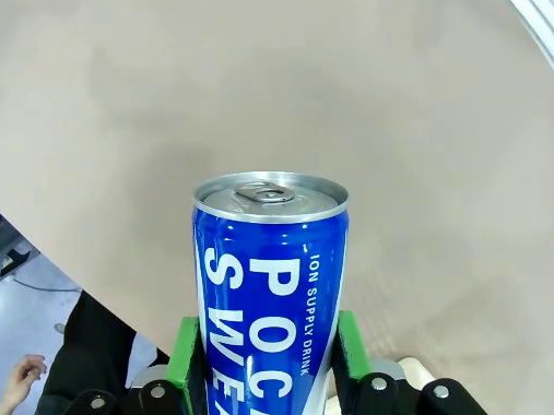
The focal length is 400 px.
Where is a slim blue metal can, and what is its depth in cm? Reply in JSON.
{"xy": [268, 228], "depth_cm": 10.6}
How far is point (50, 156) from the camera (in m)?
0.415
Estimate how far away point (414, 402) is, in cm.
10.1
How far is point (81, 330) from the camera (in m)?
0.843
